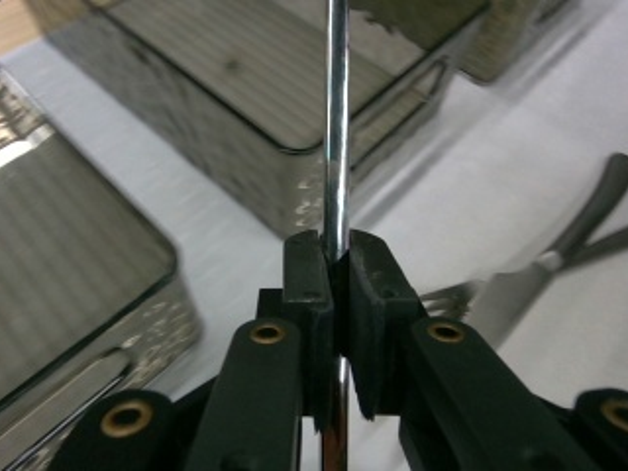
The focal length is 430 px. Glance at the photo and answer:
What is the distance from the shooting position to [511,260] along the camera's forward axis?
0.23m

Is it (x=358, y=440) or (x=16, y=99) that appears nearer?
(x=358, y=440)

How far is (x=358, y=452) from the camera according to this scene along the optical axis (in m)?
0.18

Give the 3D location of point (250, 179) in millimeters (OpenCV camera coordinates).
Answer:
(-31, -27, 207)

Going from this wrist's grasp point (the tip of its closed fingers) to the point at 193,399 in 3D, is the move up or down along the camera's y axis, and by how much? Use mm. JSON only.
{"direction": "down", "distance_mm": 19}

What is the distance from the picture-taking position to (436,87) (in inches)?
9.53

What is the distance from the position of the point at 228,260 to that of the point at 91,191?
3.47 inches

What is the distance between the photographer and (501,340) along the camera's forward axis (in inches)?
8.37

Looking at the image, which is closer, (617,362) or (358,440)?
(358,440)

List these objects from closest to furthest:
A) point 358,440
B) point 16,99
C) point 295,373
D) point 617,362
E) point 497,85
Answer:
point 295,373, point 358,440, point 617,362, point 16,99, point 497,85

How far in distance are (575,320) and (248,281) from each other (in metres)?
0.17

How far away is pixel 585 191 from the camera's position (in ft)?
0.86

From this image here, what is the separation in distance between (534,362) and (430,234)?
80 millimetres

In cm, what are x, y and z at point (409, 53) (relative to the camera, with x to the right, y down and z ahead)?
(6.2, -11.9, 27.9)

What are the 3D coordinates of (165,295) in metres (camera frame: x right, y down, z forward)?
(-0.050, 0.020, 0.141)

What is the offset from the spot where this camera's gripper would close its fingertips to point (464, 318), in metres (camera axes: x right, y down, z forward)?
(0.065, 0.033, 0.089)

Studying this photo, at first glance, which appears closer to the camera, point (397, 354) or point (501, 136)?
point (397, 354)

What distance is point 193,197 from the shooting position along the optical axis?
241 mm

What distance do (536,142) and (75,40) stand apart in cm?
29.7

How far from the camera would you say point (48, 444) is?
14.7 cm

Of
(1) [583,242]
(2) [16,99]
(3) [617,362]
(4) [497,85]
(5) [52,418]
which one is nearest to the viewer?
(5) [52,418]

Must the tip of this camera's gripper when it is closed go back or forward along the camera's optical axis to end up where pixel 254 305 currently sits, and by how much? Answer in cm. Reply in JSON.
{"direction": "forward", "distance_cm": 9.9}

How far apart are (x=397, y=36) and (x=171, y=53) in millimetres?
156

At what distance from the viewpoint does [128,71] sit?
225 mm

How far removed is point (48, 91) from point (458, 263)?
11.06 inches

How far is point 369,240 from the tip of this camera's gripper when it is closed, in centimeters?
1.1

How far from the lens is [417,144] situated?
272 millimetres
